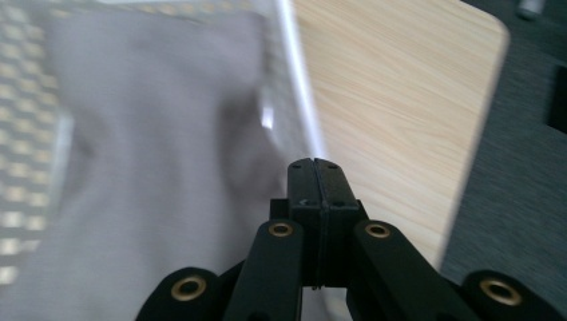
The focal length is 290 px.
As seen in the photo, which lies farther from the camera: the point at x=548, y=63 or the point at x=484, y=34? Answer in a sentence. Looking at the point at x=548, y=63 and the point at x=484, y=34, the one further back is the point at x=548, y=63.
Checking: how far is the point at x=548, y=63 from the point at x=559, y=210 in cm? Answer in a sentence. From the point at x=548, y=63 to the point at x=559, y=210 it is 70.2 cm.
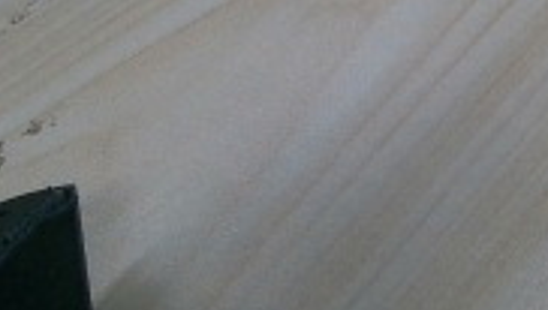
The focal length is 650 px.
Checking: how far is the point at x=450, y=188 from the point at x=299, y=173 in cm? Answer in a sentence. From the point at x=450, y=188 to the point at x=299, y=173 it is 2.5 cm.
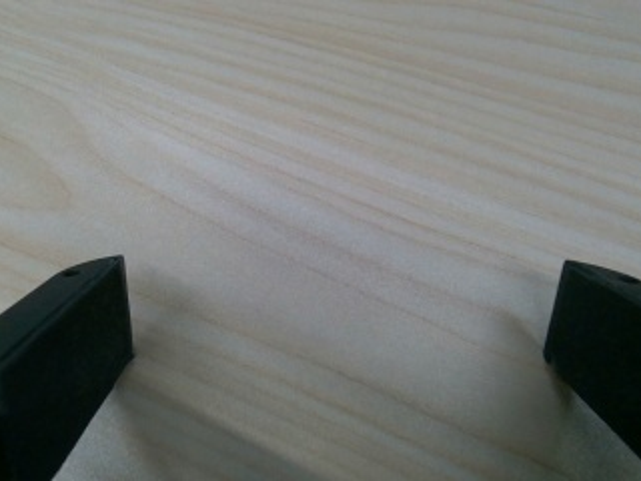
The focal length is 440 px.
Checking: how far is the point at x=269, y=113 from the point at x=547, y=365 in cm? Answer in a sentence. From the point at x=269, y=113 to the point at x=547, y=365 it is 9.8 cm.
